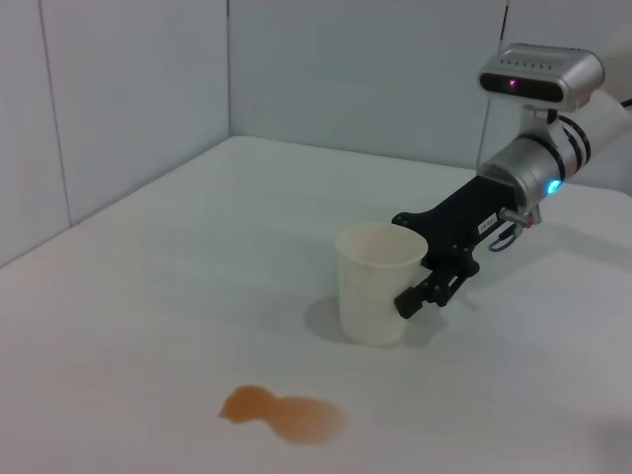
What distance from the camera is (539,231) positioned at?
0.706 metres

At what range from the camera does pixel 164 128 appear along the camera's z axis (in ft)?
2.559

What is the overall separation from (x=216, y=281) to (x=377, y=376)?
0.610 feet

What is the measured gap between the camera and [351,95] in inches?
35.00

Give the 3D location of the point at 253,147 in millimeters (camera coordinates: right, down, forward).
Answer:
(-86, -141, 922)

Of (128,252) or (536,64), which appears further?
(128,252)

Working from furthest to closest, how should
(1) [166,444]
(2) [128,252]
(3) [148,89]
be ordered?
(3) [148,89] → (2) [128,252] → (1) [166,444]

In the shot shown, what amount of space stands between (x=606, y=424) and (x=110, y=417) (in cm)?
33.7

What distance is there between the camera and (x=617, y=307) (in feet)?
1.848

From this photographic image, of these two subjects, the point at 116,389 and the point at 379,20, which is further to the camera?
the point at 379,20

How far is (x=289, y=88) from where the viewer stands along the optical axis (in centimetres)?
91.1

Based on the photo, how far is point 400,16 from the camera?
821mm

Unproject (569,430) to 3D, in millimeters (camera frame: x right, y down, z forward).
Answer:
(177, 130, 413)

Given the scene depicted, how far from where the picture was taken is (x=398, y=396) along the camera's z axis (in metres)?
0.432

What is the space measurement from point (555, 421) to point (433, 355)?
0.324ft

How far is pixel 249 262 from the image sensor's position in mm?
598

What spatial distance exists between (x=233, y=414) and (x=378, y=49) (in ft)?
1.984

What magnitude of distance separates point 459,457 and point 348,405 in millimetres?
80

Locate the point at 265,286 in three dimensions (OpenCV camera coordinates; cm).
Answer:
(-4.1, 4.4, 55.7)

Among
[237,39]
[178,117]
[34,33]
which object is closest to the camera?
[34,33]

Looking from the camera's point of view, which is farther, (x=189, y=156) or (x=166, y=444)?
(x=189, y=156)

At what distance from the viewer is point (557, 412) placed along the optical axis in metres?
0.428

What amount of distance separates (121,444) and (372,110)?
2.103 feet
